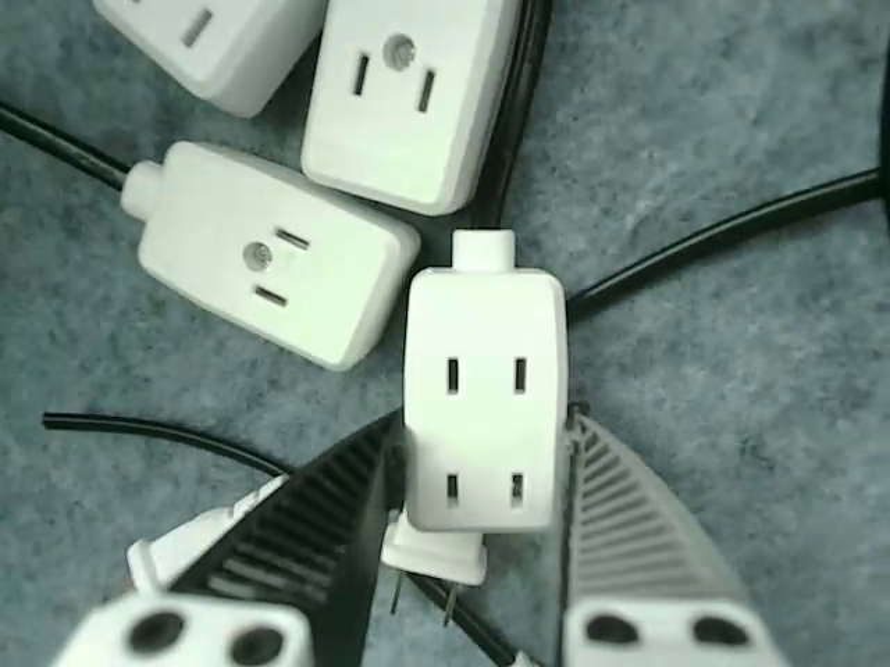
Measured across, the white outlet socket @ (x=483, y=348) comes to 1.1 in.
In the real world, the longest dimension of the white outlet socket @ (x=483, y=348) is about 2.1 in.
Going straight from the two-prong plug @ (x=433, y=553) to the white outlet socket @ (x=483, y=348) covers 1.8 in.
